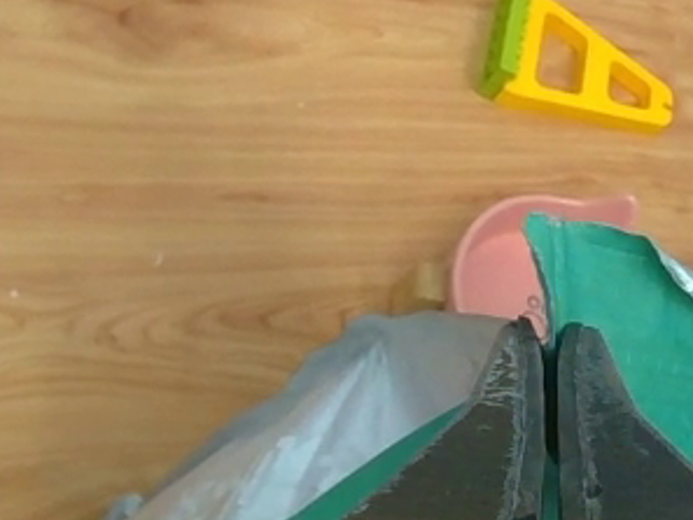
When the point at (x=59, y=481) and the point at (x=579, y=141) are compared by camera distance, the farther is the point at (x=579, y=141).
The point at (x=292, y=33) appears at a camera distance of 60 centimetres.
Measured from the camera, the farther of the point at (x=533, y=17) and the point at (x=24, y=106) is the point at (x=533, y=17).
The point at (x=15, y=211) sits 50 centimetres from the camera.
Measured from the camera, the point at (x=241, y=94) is 57 centimetres away.
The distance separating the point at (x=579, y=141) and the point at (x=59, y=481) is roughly 37 centimetres.
